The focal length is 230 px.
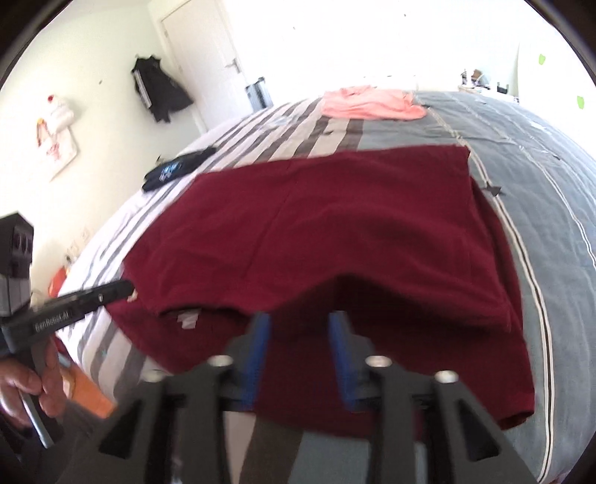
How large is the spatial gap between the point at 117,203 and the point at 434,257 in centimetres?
237.1

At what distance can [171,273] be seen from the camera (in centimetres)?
28.6

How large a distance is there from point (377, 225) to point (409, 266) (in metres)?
0.062

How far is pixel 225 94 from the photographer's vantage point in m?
2.070

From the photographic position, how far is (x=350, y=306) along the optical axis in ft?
0.610

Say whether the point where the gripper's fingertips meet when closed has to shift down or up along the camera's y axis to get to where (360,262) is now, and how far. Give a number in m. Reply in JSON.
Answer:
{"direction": "up", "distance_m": 0.033}

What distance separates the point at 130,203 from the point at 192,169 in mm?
340

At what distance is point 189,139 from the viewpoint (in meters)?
2.382

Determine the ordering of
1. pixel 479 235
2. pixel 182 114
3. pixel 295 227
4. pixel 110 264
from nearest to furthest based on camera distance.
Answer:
pixel 479 235 → pixel 295 227 → pixel 110 264 → pixel 182 114

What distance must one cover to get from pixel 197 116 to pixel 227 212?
2.921m

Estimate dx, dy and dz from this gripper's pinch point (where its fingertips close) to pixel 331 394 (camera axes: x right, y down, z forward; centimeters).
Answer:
(2.3, 6.5, 2.1)

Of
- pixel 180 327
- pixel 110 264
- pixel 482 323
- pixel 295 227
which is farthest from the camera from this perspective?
pixel 110 264

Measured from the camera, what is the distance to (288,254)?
25.2 centimetres

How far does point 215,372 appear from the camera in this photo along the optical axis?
7.1 centimetres

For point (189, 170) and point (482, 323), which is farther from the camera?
point (189, 170)

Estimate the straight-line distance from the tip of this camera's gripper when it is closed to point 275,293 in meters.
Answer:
0.098

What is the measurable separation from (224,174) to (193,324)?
30.8 centimetres

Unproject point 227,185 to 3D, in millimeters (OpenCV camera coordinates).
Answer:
(-129, -133, 389)

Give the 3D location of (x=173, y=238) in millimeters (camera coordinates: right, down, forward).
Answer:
(-204, -34, 333)

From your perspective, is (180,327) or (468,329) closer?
(468,329)

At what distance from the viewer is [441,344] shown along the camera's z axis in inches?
5.80

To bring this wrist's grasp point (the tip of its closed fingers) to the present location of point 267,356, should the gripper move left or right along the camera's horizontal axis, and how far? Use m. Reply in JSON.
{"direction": "left", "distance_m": 0.027}

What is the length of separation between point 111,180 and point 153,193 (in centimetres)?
158.3

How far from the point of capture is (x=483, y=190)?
256 millimetres

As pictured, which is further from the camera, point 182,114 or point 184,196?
point 182,114

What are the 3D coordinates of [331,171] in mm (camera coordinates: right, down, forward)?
(49, -132, 328)

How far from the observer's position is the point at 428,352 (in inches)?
5.85
